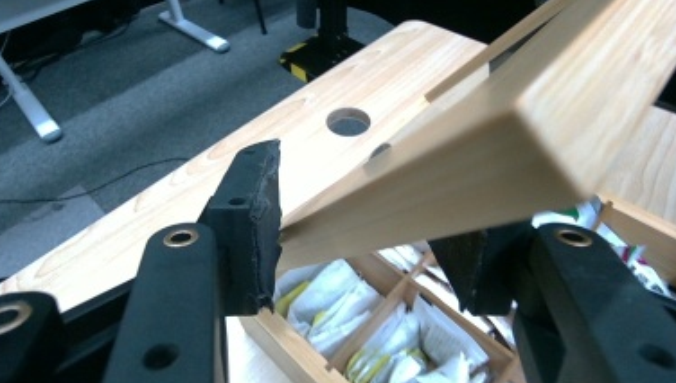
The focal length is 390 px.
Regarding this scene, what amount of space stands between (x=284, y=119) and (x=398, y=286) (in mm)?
270

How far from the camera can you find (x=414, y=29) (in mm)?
570

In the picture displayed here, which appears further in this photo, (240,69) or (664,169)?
(240,69)

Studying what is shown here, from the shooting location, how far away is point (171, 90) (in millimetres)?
1560

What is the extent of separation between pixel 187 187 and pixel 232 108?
1.18m

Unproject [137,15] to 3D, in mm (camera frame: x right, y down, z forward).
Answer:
(-1044, -918, 1966)

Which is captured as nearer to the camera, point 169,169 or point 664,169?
point 664,169

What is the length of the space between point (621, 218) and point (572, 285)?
0.26 m

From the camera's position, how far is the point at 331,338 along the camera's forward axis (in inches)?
8.82

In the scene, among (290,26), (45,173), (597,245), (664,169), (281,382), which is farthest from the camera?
(290,26)

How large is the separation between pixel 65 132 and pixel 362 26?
127.5 centimetres

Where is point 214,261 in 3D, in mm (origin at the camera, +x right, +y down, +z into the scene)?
(-22, 13, 70)

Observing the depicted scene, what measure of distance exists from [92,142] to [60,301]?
1282 millimetres

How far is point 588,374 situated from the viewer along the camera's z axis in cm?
5.3

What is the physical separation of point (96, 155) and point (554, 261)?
154.3 cm

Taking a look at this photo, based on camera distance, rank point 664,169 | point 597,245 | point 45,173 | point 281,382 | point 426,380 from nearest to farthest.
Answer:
point 597,245 < point 426,380 < point 281,382 < point 664,169 < point 45,173

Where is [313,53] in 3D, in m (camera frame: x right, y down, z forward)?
(-0.104, -0.588, 1.641)

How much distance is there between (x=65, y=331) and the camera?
0.206 feet

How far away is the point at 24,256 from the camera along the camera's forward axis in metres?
1.07

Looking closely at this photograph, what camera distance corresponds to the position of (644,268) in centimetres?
26.2

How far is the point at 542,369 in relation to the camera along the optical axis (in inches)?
2.79

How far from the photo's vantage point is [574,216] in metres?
0.28
